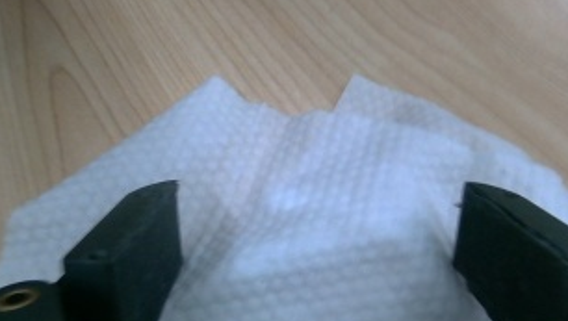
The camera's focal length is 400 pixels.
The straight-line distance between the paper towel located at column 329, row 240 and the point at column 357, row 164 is 0.03 metres.
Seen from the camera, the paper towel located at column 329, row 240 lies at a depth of 0.10 metres.
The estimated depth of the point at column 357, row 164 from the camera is 0.12 metres.
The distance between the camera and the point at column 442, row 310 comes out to 0.09 metres.
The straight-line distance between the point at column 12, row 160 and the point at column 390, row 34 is 0.13 metres.
